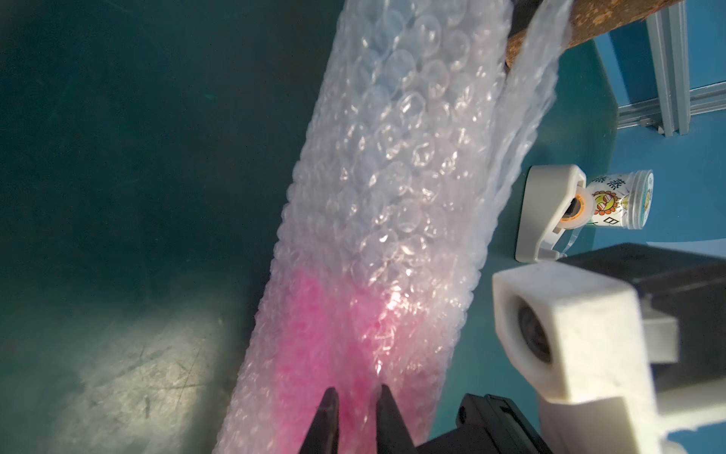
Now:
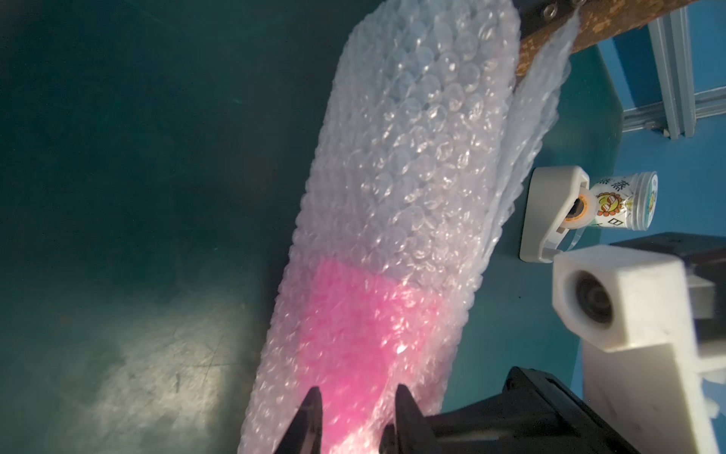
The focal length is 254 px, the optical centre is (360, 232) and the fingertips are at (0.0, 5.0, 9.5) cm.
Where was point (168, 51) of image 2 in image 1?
[127, 38]
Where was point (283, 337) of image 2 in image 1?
[261, 358]
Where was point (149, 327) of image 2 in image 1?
[112, 349]
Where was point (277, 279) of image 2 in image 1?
[258, 292]
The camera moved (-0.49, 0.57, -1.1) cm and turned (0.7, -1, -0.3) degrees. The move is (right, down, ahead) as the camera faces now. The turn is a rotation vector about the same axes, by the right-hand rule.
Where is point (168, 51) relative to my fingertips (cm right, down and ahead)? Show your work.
Same point in image 1: (127, 38)
Lens distortion: small
With the camera's turn undone = (127, 38) rotated by (-0.7, 1, 0.3) degrees = (138, 45)
Shift in x = 138 - 168 = -30 px
Pixels from centre = 138 - 360 = -222 px
Depth = (focal length * move right - pixels from centre * move ahead) / shift = (254 * (-0.49) - (-222) * (-1.1)) / (-30) = (-124.46 - 244.2) / (-30) = -368.66 / (-30) = 12.3 cm
Right of the camera ≈ -9.3 cm
Down from the camera ≈ -8.2 cm
From the fingertips = (right, down, depth) - fingertips = (-9.3, -8.2, 12.3) - (0.0, 5.0, 9.5) = (-9.3, -13.2, 2.8) cm
Is that point where the fingertips would close? no
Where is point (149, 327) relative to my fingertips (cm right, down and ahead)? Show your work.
Same point in image 1: (112, 349)
Lens distortion: small
With the camera's turn undone = (112, 349) rotated by (-0.7, 1, 0.3) degrees = (119, 350)
Shift in x = 119 - 149 = -30 px
Pixels from centre = 119 - 360 = -241 px
Depth = (focal length * move right - pixels from centre * move ahead) / shift = (254 * (-0.49) - (-241) * (-1.1)) / (-30) = (-124.46 - 265.1) / (-30) = -389.56 / (-30) = 13.0 cm
Right of the camera ≈ -10.8 cm
Down from the camera ≈ 4.6 cm
From the fingertips = (right, down, depth) - fingertips = (-10.8, 4.6, 13.0) - (0.0, 5.0, 9.5) = (-10.8, -0.4, 3.5) cm
Is that point where the fingertips would close? no
